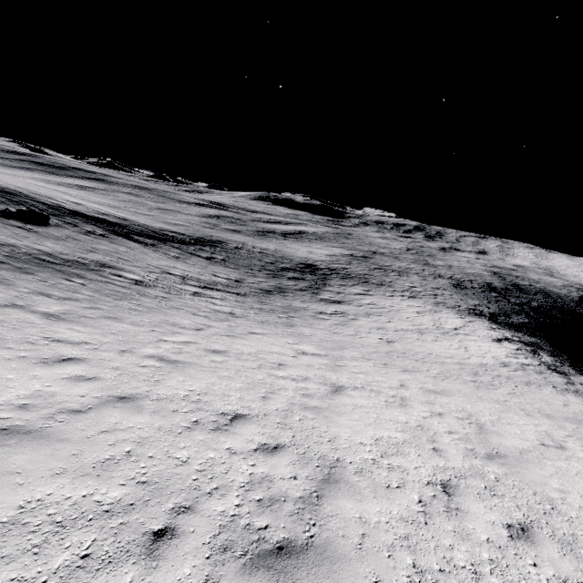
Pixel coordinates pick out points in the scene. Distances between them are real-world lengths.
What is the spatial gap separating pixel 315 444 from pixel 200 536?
117 inches

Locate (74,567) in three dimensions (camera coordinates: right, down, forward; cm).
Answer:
(-200, 254, 268)

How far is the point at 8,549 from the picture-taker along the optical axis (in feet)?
8.82

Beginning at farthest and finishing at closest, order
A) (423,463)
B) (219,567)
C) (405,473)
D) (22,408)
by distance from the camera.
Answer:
1. (423,463)
2. (405,473)
3. (22,408)
4. (219,567)

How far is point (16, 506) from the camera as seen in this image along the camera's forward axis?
310 centimetres

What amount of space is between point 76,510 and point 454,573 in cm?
454

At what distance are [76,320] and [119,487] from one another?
746 centimetres

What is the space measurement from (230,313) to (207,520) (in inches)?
527

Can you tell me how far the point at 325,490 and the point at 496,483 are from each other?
375 centimetres

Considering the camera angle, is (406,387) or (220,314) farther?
(220,314)

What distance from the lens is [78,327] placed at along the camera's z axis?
343 inches

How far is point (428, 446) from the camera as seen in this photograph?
6691mm

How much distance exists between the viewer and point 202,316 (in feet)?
47.6

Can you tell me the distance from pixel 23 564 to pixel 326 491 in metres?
3.61

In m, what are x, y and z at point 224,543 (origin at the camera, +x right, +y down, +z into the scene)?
(-0.76, 2.85, 3.30)

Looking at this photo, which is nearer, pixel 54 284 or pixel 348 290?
pixel 54 284

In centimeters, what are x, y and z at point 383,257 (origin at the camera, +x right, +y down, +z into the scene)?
(1877, -694, 5919)

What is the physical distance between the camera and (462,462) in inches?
248

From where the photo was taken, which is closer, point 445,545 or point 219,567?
point 219,567

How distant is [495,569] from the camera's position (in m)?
3.78

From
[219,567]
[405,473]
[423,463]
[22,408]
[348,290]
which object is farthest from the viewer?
[348,290]

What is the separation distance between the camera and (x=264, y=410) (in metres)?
6.67

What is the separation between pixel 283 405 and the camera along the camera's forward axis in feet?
23.5
